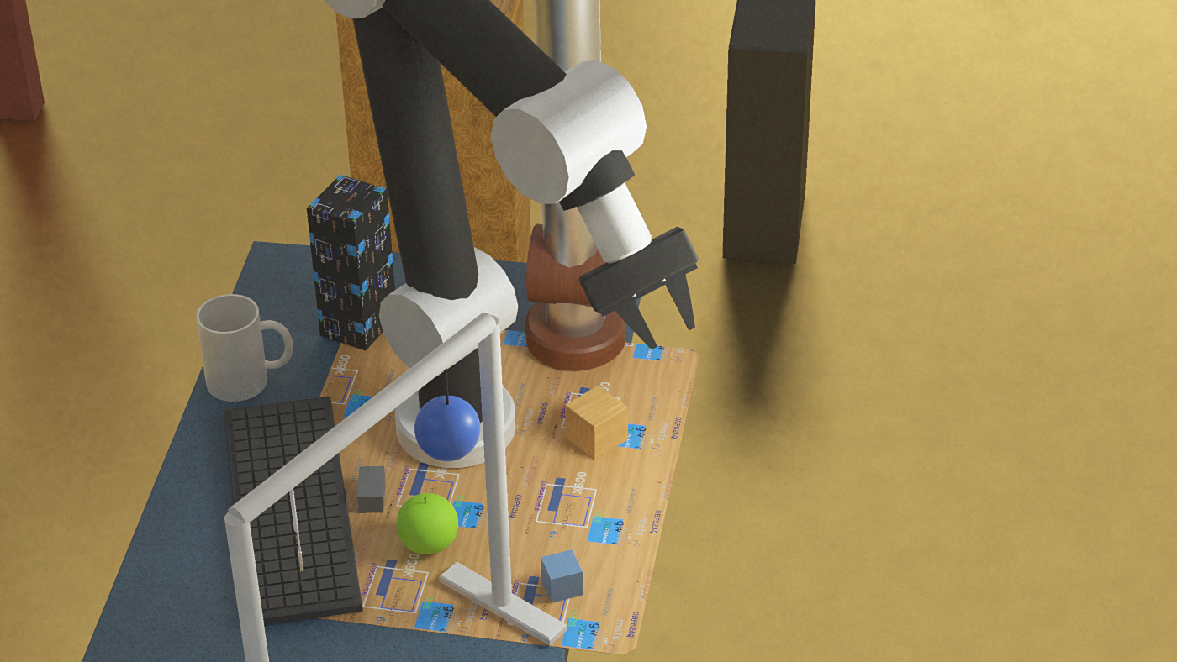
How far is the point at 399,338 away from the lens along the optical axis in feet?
9.238

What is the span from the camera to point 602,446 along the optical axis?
114.08 inches

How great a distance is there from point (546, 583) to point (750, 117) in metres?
1.701

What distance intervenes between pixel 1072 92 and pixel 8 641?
2360mm

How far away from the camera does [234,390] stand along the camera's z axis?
9.778ft

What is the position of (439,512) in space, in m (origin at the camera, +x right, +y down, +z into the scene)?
(-0.168, 0.204, 2.748)

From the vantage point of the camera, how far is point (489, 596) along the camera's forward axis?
2713 mm

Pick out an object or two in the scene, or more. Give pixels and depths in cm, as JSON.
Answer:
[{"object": "box", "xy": [350, 260], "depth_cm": 297.4}, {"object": "cube", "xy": [596, 422], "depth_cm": 287.3}]

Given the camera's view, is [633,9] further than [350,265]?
Yes

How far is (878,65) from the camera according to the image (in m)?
4.952

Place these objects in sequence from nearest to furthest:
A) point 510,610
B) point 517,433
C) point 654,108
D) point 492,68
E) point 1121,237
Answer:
point 492,68
point 510,610
point 517,433
point 1121,237
point 654,108

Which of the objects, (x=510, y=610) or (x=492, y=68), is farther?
(x=510, y=610)

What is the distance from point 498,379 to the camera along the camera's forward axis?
2.496m

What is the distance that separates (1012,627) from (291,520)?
1388mm

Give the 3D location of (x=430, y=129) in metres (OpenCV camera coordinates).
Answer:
(-0.172, -0.219, 2.657)

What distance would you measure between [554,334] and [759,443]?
3.664ft

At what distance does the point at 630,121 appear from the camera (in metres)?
2.507

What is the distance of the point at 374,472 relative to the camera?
285.1cm
